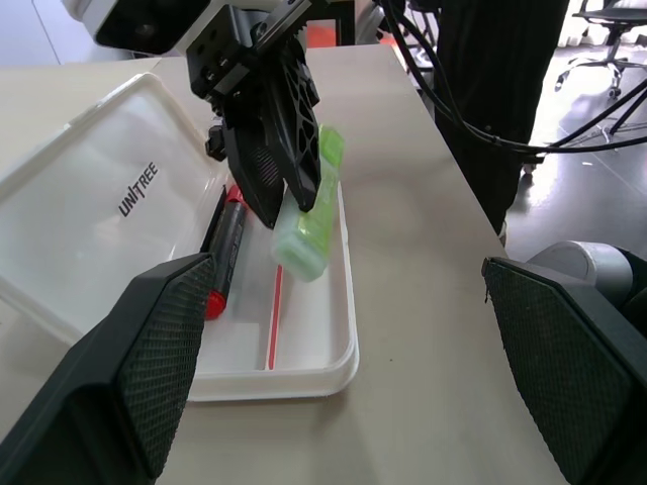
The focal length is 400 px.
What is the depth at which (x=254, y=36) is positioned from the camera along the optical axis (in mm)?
173

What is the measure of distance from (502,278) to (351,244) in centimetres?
13.9

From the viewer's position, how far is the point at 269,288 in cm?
20.2

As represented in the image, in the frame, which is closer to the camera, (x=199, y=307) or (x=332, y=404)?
(x=199, y=307)

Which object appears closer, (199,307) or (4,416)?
(199,307)

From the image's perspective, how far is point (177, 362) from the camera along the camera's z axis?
0.075 metres

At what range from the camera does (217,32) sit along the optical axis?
0.174m

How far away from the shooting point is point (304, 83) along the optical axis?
0.200 metres

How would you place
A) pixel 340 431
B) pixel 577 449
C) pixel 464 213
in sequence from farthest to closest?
1. pixel 464 213
2. pixel 340 431
3. pixel 577 449

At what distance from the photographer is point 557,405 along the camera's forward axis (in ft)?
0.231

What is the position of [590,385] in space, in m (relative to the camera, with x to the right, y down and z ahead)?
(0.043, 0.022, 0.063)

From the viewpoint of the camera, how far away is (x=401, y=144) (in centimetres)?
34.2

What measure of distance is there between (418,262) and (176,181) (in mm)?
144

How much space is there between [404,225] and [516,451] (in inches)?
5.54

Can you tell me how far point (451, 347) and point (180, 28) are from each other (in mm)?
181

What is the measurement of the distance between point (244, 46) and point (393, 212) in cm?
13.4

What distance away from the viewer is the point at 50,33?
803mm

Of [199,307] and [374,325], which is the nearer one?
[199,307]

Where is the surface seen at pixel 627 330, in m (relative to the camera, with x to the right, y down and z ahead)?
(0.049, 0.014, 0.063)

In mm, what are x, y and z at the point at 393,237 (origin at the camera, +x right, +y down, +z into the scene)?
(41, -5, 234)

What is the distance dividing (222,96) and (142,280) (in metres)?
0.144

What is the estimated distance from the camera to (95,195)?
0.173m

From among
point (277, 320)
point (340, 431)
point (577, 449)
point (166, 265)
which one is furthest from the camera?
point (277, 320)
